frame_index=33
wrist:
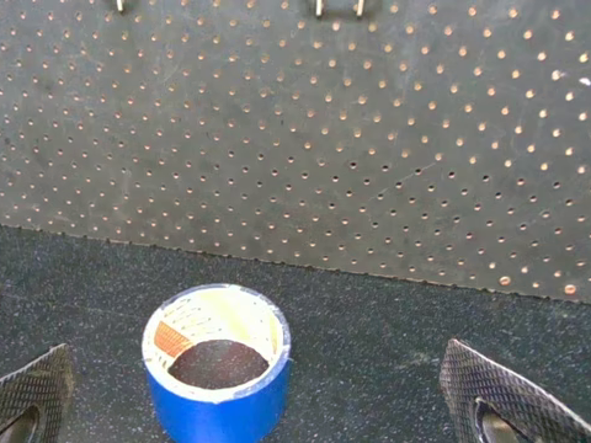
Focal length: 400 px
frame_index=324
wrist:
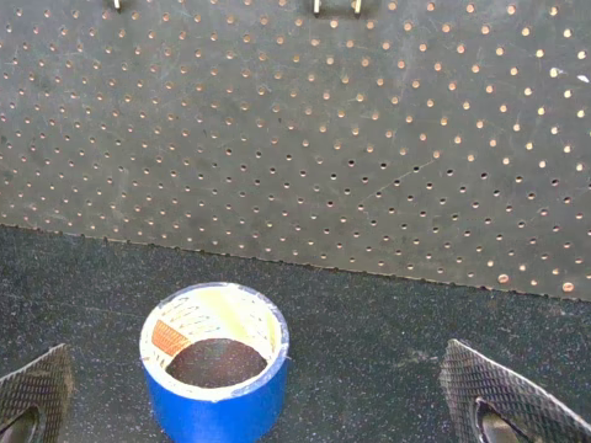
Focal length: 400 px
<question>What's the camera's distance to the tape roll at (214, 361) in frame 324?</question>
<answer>about 27 cm</answer>
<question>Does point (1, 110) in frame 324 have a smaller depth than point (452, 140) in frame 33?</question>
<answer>no</answer>
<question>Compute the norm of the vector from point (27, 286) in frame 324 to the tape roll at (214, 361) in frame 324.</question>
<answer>about 19 cm</answer>
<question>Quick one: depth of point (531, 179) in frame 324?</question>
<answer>about 32 cm</answer>
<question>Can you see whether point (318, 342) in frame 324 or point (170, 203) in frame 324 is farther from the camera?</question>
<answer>point (170, 203) in frame 324</answer>
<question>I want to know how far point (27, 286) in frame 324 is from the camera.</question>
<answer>about 33 cm</answer>
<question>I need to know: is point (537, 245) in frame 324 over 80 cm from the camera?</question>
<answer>no</answer>
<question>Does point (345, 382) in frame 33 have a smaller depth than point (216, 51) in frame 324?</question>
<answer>yes</answer>
